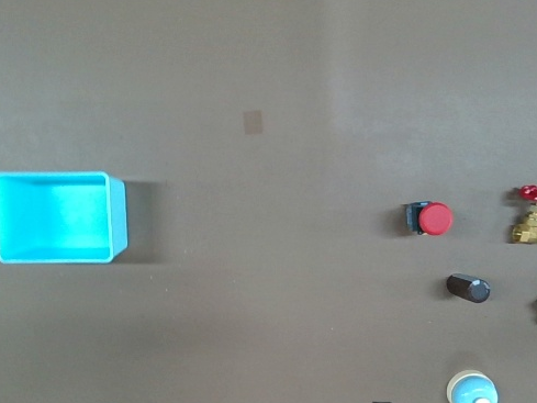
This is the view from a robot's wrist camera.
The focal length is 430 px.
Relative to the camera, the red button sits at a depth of 496 mm.
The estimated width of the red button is 40 mm.
